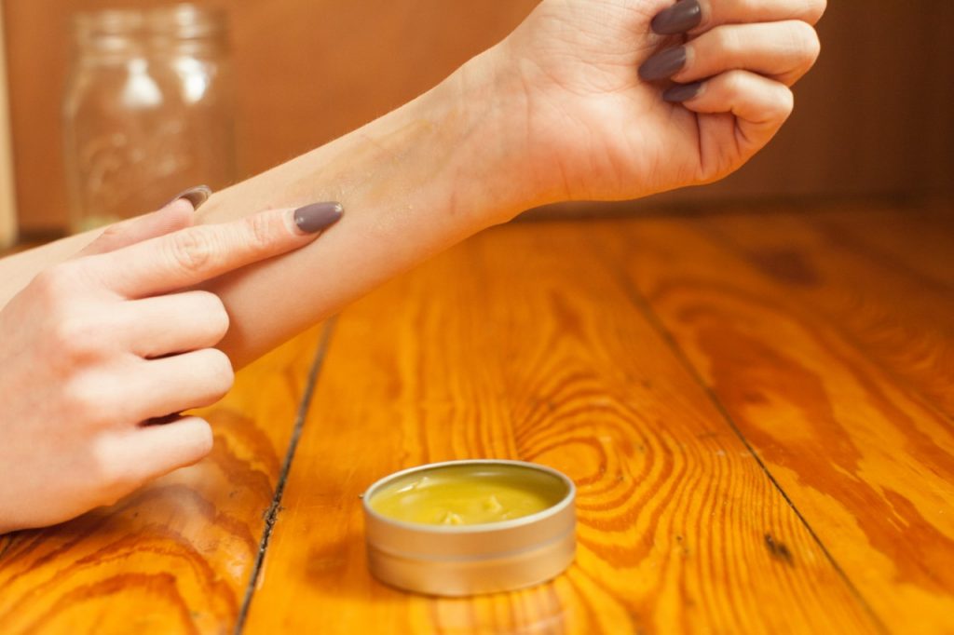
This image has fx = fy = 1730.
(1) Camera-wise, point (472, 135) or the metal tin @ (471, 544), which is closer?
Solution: metal tin @ (471, 544)
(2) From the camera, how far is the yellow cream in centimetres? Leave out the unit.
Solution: 58.6
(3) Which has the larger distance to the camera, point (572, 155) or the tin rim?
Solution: point (572, 155)
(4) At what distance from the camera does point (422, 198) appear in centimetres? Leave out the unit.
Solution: 64.6
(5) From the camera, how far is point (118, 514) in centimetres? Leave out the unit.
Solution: 63.0
